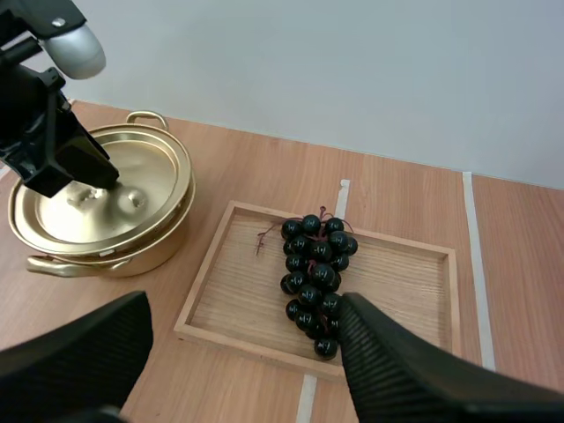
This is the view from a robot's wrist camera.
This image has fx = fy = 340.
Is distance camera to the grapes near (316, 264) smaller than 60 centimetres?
Yes
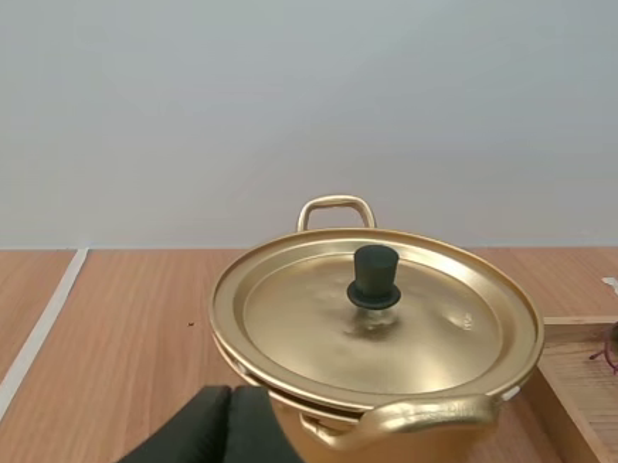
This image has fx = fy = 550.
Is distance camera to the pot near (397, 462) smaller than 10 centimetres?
No
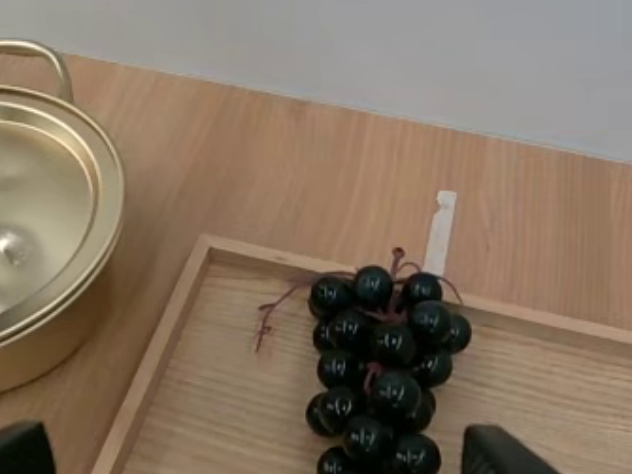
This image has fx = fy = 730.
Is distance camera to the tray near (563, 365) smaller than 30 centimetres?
No
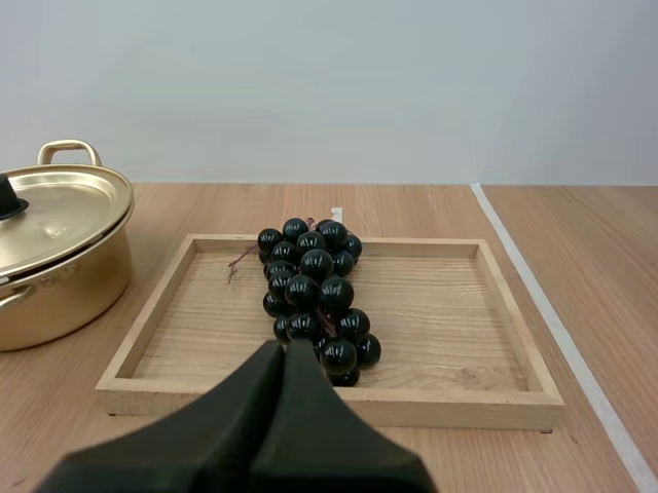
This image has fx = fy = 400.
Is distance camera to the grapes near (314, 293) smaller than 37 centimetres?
Yes
